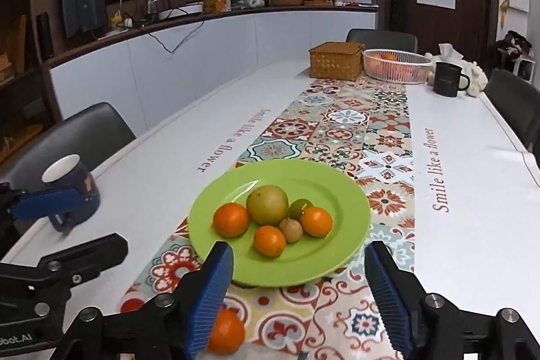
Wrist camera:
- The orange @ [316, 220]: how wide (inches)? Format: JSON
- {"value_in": 1.4}
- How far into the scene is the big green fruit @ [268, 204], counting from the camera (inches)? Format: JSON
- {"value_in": 11.9}
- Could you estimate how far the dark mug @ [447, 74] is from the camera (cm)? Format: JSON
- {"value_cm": 71.4}
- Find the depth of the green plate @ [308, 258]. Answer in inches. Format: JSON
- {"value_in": 10.7}
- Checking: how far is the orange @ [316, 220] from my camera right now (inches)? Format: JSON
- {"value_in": 11.6}
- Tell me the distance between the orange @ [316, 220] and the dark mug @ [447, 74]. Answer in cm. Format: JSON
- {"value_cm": 69.6}
